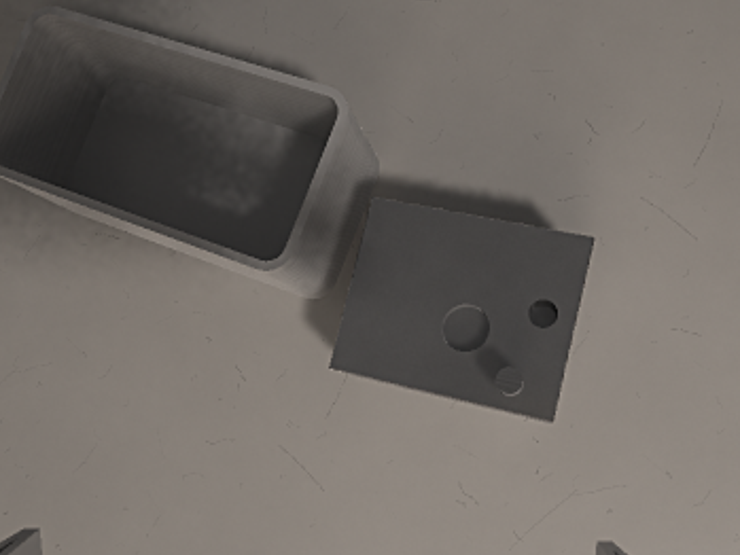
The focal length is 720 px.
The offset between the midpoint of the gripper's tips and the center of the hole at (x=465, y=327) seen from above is 62 mm.
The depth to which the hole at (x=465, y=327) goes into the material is 6 mm.
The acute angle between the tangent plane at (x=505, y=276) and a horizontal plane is 0 deg.
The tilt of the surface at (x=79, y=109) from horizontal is 90 deg.
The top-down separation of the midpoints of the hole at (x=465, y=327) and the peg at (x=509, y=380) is 27 mm.
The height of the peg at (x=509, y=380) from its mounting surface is 16 mm.
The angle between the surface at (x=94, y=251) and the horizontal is 0 deg.
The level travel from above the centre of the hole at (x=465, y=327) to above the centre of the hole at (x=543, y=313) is 30 mm.
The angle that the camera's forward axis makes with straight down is 17 deg.
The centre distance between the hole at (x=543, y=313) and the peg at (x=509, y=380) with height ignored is 29 mm.
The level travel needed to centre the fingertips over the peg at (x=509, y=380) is 49 mm.
